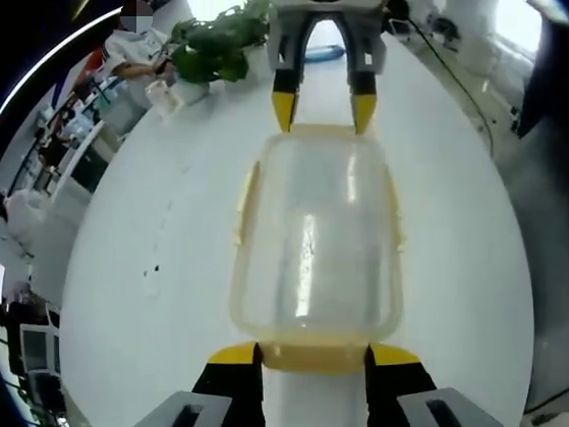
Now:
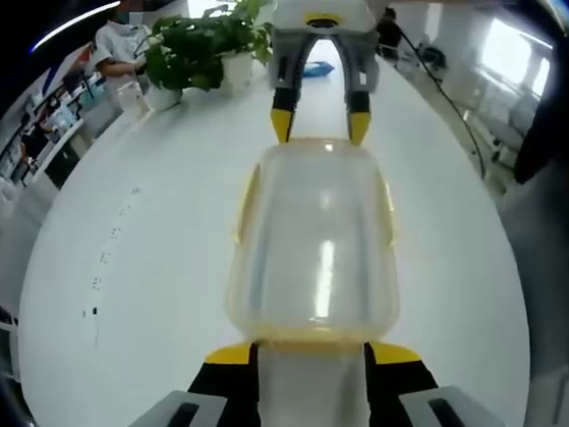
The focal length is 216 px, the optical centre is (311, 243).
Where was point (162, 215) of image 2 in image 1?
[214, 185]
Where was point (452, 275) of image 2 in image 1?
[452, 218]
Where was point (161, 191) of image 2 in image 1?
[210, 167]
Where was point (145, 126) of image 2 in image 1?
[176, 120]
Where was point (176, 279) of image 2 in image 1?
[233, 230]
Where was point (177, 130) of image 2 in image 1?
[213, 118]
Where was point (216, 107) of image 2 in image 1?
[244, 96]
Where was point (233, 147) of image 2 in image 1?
[268, 128]
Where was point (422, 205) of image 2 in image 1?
[426, 165]
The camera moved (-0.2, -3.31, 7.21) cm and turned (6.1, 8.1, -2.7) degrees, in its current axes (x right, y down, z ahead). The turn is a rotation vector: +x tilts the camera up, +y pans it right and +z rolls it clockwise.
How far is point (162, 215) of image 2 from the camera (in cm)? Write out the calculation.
In image 1: (214, 185)
Lens distortion: too large to triangulate
Depth by eye: about 24.2 cm
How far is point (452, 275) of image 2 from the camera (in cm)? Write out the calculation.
In image 1: (452, 218)
Lens distortion: too large to triangulate
Depth by eye: about 20.2 cm
